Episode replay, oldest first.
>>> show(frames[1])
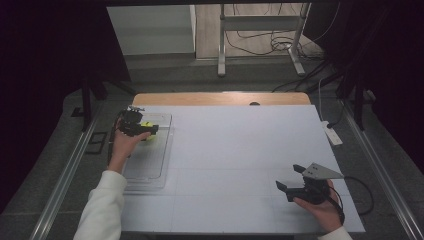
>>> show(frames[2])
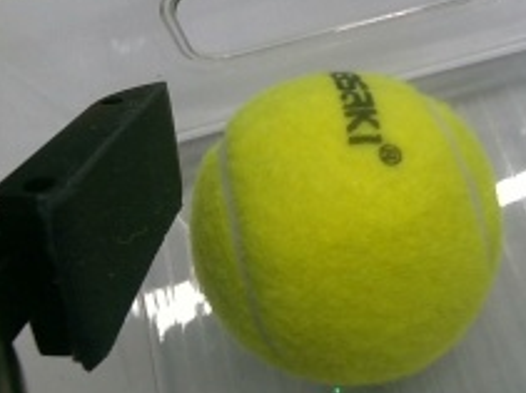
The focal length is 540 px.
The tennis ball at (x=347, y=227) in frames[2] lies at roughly 0.088 meters from the camera.
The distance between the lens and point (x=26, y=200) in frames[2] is 0.071 meters.
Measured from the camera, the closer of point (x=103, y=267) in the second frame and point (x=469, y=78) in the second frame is point (x=103, y=267) in the second frame.
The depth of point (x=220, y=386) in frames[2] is 0.147 meters.
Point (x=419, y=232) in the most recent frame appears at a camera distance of 0.088 meters.
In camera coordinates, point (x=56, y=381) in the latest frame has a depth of 0.152 meters.
